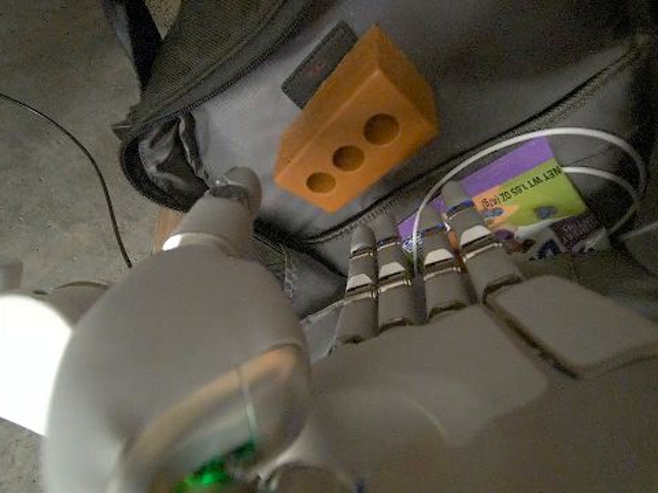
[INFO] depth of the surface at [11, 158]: 0.786 metres
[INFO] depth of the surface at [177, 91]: 0.171 metres
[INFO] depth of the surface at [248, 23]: 0.146 metres
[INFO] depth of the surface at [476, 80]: 0.169 metres
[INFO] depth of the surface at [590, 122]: 0.162 metres
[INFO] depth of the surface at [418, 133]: 0.161 metres
